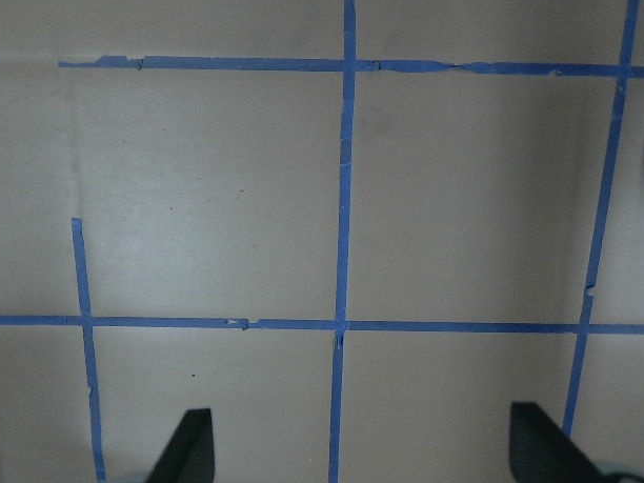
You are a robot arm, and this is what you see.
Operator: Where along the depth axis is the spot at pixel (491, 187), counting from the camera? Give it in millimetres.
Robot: The depth is 445 millimetres.
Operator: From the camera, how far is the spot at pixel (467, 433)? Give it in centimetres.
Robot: 50.6 centimetres.
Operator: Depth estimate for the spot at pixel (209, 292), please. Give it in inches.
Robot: It's 18.4 inches away.
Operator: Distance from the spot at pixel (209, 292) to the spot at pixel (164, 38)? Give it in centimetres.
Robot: Straight line: 22.9 centimetres.
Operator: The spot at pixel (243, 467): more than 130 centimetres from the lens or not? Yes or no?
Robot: No
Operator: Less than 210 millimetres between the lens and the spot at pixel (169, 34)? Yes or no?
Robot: No
